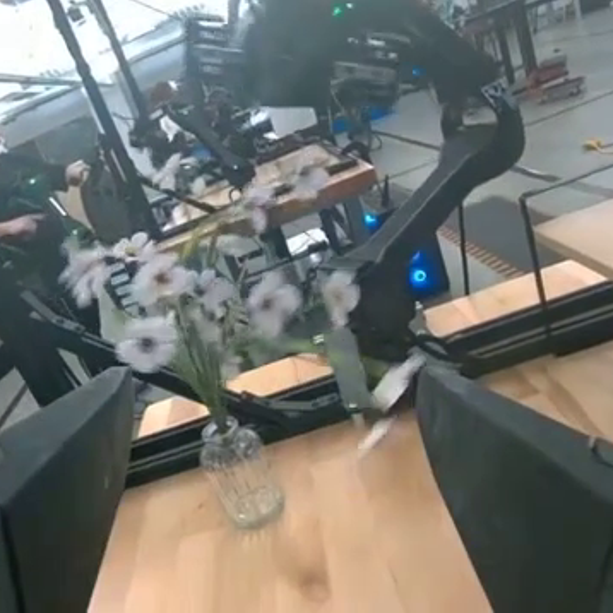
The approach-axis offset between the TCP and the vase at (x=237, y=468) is 0.339 m.
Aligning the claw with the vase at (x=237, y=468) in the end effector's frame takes 0.009 m to the left and 0.276 m down.
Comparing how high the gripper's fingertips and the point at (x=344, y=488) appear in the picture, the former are higher.
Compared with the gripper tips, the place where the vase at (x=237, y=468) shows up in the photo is lower.
